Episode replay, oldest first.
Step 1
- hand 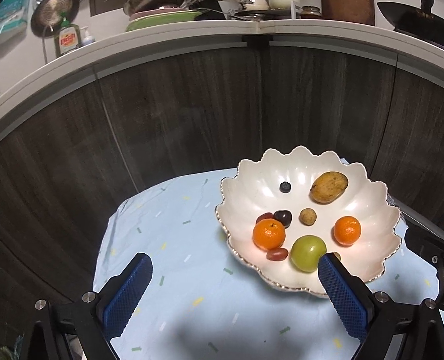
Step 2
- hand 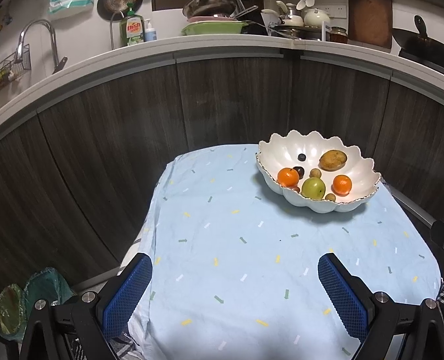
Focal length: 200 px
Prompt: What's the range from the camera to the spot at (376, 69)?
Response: Looks like 38.0 cm.

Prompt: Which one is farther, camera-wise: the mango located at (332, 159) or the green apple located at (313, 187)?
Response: The mango is more distant.

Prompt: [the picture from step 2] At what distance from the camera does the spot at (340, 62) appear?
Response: The spot at (340, 62) sits about 47.9 cm away.

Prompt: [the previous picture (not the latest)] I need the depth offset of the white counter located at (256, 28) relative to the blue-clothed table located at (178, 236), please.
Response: By about 11.9 cm.

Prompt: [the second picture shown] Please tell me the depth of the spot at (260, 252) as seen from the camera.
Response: I'd estimate 30.4 cm.

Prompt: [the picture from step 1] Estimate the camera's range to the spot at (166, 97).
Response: The camera is 42.0 cm from the spot at (166, 97).

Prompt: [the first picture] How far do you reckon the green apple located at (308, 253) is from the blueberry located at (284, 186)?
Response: roughly 16.2 cm

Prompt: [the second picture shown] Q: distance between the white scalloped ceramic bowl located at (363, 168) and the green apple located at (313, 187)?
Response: Looks like 17.8 cm.

